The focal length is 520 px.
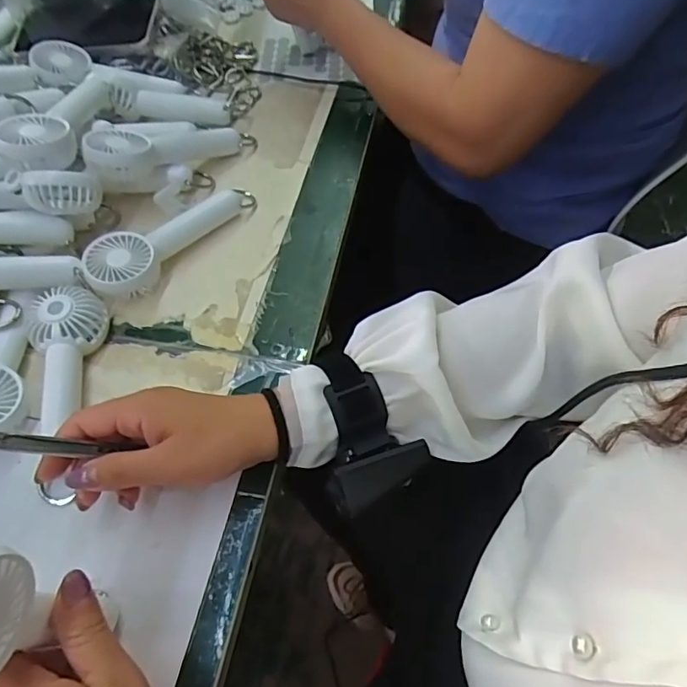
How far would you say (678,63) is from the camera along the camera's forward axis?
44.9cm

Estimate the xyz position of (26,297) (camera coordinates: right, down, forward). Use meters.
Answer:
(-0.249, -0.036, 0.406)

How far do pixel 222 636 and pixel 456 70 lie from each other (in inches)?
18.43

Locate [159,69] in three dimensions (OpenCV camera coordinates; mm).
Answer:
(-203, -303, 579)

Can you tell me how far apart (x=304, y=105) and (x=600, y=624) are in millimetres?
543

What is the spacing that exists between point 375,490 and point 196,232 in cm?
28.3

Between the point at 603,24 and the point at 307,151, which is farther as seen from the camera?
the point at 307,151

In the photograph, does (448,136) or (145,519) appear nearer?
(145,519)

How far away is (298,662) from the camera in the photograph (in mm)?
902

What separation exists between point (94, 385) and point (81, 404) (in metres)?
0.017

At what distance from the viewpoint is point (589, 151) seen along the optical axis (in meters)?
0.511

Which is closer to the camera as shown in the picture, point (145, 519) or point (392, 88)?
point (145, 519)

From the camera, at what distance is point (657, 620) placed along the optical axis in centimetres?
19.2

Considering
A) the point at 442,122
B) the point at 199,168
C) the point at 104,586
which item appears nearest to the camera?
the point at 104,586

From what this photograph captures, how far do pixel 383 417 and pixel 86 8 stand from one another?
625 millimetres

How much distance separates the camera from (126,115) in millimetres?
537

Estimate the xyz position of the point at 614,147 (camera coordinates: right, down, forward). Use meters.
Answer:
(0.263, -0.190, 0.510)

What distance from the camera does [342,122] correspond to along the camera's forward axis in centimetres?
56.3

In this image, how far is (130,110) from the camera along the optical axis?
53.5 centimetres

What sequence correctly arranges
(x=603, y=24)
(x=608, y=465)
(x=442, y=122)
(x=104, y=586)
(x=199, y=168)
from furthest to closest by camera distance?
(x=199, y=168) → (x=442, y=122) → (x=603, y=24) → (x=104, y=586) → (x=608, y=465)

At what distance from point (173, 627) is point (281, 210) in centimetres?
34.9

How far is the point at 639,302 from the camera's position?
28.1 cm

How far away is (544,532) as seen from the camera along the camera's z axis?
0.827 feet
